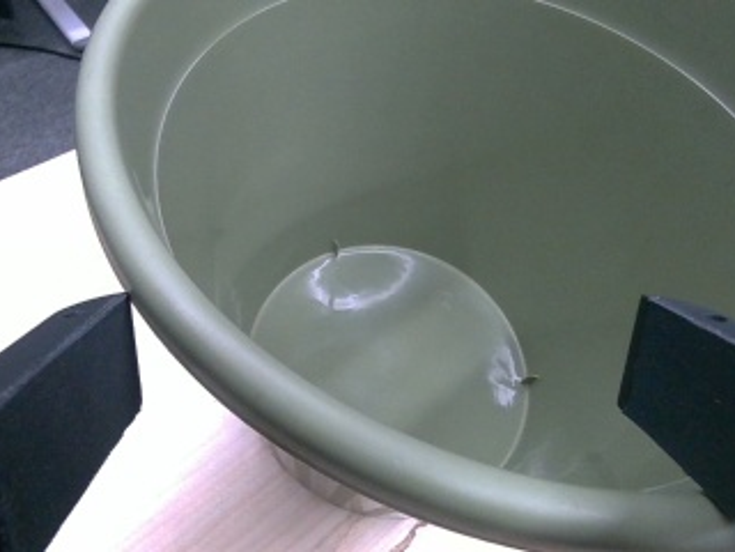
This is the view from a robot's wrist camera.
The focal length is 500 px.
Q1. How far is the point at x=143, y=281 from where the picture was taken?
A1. 8.6 centimeters

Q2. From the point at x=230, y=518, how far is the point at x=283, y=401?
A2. 19.7 centimeters

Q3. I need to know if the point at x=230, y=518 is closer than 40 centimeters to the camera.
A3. yes

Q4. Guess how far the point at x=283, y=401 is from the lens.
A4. 7.8 centimeters

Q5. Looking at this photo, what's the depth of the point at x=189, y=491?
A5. 24.2 centimeters

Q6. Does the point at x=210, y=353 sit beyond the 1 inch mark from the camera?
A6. yes

